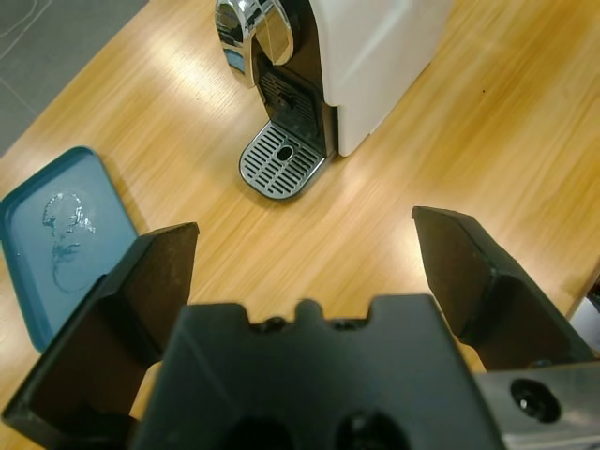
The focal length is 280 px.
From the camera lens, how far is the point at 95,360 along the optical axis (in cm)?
6.7

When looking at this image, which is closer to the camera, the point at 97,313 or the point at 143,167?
the point at 97,313

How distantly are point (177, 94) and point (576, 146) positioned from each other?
0.488 metres

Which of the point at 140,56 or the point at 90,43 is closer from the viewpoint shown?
the point at 140,56

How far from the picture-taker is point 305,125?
27.3 centimetres

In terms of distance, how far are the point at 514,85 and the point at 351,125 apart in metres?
0.219

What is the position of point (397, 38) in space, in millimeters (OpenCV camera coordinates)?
(75, -166, 225)

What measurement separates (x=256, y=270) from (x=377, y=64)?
0.227 metres

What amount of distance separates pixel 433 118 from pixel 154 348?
0.357m

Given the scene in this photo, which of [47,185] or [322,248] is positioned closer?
[322,248]

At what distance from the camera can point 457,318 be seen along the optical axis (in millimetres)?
88

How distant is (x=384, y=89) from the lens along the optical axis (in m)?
0.277

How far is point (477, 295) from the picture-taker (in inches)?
3.06

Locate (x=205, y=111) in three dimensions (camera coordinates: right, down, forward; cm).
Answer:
(-13.3, -17.5, 36.8)

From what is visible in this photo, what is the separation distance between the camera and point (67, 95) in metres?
0.406

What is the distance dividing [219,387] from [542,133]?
406 mm

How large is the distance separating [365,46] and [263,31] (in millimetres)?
74

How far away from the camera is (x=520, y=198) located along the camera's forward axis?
0.960 feet

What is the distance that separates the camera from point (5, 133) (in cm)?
140.7

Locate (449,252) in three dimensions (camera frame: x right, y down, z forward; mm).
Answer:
(48, 3, 93)

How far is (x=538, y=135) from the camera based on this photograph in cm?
30.5

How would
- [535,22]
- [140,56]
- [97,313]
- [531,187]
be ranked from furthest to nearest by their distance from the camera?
1. [140,56]
2. [535,22]
3. [531,187]
4. [97,313]

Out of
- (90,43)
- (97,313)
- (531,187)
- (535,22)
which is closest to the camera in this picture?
(97,313)
